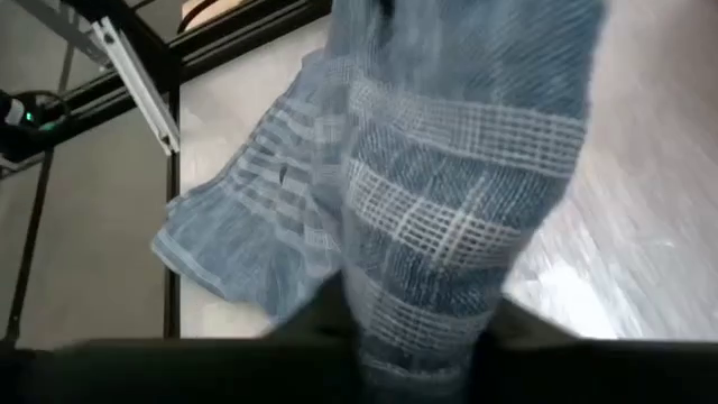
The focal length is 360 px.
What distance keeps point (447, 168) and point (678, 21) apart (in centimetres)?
39.0

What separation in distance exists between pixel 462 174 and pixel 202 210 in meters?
0.36

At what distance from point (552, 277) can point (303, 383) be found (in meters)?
0.26

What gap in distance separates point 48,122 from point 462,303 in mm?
639

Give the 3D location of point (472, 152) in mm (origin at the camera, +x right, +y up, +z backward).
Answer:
(19, 9, -62)

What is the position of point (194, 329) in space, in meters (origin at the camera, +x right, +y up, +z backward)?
(-0.147, -0.112, -0.322)

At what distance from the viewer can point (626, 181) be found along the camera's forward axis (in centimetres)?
26.6

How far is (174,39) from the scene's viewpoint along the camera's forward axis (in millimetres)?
465

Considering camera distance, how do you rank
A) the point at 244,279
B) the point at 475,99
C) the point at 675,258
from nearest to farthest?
the point at 475,99 < the point at 675,258 < the point at 244,279

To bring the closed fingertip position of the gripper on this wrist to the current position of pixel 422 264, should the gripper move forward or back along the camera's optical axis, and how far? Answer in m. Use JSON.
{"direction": "back", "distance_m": 0.046}

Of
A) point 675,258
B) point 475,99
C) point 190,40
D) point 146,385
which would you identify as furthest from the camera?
point 190,40

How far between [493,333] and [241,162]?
35.7 centimetres

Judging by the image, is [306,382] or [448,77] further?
[448,77]

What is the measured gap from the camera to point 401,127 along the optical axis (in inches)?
2.78

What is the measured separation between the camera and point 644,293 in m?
0.23

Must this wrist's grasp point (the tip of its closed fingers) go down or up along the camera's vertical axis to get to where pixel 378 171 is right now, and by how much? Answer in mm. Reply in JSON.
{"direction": "up", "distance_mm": 25}

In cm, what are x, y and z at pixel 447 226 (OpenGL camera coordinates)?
(1.5, -0.4, -6.2)

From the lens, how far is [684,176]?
0.26 meters

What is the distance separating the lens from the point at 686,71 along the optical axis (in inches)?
11.42

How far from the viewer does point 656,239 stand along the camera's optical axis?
24.3cm

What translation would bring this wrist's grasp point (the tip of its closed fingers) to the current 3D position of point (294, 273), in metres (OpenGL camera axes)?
(-0.065, -0.040, -0.194)

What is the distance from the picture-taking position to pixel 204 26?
46.9 centimetres

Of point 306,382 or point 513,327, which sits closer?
point 306,382

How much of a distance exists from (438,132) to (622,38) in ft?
1.19

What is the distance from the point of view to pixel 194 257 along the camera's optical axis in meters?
0.35

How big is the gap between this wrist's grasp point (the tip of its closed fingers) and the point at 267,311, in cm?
22.4

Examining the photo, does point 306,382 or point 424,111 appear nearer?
point 306,382
